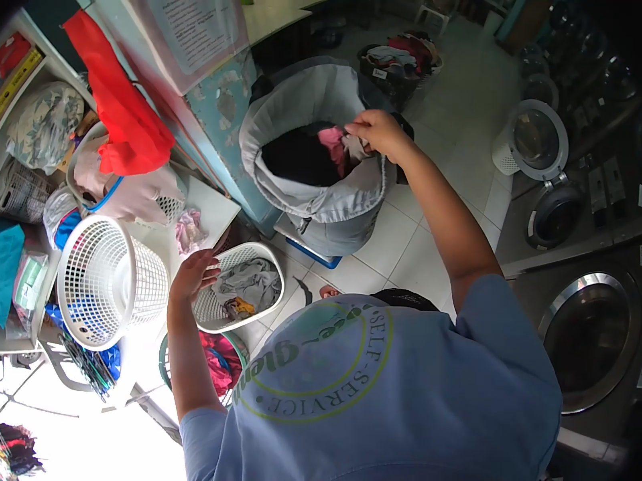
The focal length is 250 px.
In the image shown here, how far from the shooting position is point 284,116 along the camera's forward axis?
44.7 centimetres

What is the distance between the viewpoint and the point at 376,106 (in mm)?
475

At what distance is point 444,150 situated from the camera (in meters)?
1.689

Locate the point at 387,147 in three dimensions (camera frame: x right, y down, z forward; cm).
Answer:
(10.2, -14.2, 34.8)

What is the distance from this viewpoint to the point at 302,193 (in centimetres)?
41.2

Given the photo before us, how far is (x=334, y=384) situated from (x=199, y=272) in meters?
0.354

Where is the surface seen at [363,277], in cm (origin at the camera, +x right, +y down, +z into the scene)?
(24.2, 20.6, 136.9)

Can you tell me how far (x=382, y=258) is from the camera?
1.419 m

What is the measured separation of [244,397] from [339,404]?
10.8 centimetres

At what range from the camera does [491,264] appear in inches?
12.50

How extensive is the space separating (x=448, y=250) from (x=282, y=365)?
289mm

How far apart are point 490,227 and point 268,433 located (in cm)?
189.1

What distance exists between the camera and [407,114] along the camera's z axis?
5.918 ft

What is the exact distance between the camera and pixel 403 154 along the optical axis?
334 millimetres

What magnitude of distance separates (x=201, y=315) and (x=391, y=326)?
1.011 m

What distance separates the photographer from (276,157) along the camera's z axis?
81.8 cm

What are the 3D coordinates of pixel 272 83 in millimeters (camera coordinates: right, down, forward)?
(-93, -327, 427)
